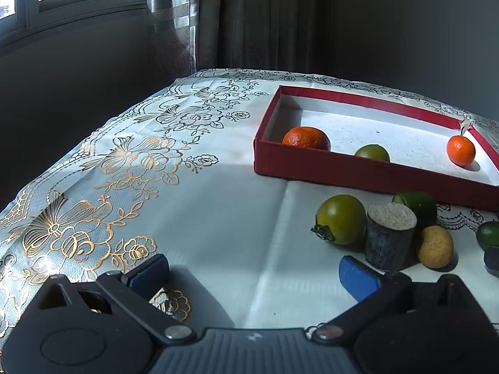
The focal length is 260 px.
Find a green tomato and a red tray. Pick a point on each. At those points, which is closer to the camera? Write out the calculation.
Green tomato: at (341, 215), depth: about 15.0 cm
Red tray: at (275, 159), depth: about 21.4 cm
Comparison: 15.0 < 21.4
Answer: green tomato
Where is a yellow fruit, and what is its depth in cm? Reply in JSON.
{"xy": [434, 244], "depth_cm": 13.8}
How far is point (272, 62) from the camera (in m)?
0.815
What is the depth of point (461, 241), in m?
0.163
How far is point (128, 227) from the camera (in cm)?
17.3
